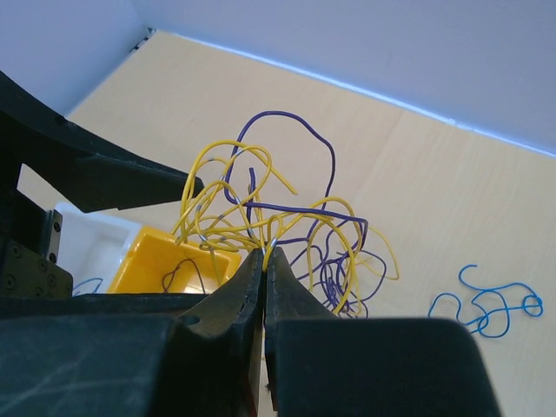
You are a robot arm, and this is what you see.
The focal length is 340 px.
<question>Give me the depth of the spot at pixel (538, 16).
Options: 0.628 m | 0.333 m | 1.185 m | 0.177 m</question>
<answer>0.333 m</answer>
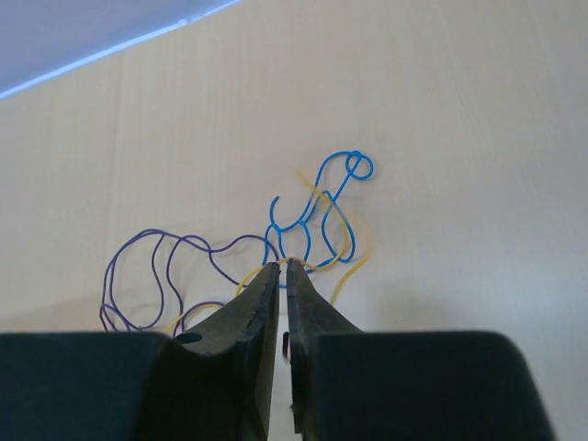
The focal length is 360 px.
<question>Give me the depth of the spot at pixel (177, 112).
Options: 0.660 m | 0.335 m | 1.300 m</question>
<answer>0.335 m</answer>
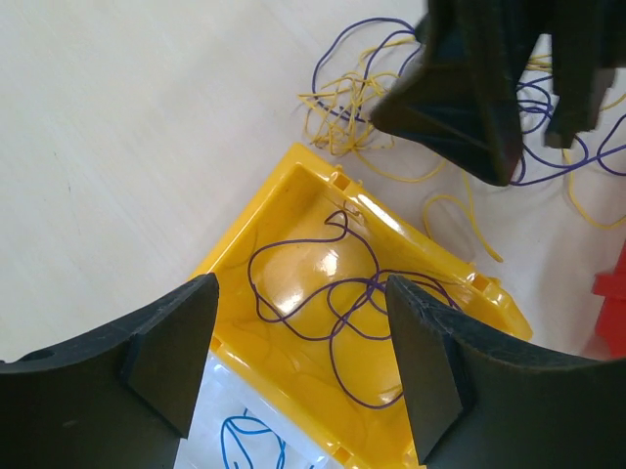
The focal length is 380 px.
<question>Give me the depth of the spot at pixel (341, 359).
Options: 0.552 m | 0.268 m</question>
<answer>0.268 m</answer>
